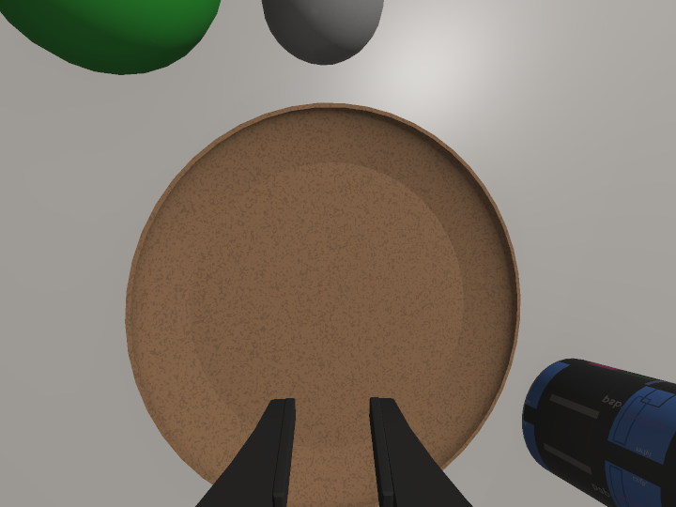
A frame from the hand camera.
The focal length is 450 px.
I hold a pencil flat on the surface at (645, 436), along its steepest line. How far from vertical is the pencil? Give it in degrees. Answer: 0
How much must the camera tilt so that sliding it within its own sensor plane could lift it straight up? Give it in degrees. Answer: 73
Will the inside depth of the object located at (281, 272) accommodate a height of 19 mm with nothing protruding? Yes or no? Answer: no
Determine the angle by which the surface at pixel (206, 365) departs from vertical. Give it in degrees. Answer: 89
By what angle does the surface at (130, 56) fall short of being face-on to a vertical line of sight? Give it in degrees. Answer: 83
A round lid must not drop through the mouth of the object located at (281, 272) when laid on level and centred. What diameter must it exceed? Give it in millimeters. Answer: 147
